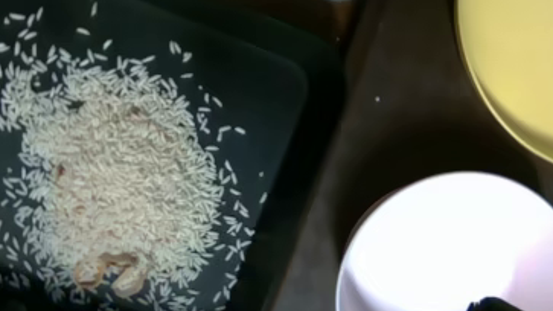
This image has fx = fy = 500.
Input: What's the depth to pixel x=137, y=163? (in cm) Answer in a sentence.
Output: The depth of pixel x=137, y=163 is 25.7 centimeters.
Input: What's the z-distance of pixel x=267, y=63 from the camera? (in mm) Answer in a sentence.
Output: Pixel x=267, y=63 is at a depth of 263 millimeters.
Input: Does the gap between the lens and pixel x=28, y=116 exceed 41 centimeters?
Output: no
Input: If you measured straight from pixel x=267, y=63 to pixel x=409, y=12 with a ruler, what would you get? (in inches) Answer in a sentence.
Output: A straight line from pixel x=267, y=63 to pixel x=409, y=12 would be 3.2 inches long.
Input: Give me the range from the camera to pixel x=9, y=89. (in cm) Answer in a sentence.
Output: Pixel x=9, y=89 has a depth from the camera of 24.4 centimeters.
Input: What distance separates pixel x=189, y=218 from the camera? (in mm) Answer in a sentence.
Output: Pixel x=189, y=218 has a depth from the camera of 266 millimeters.
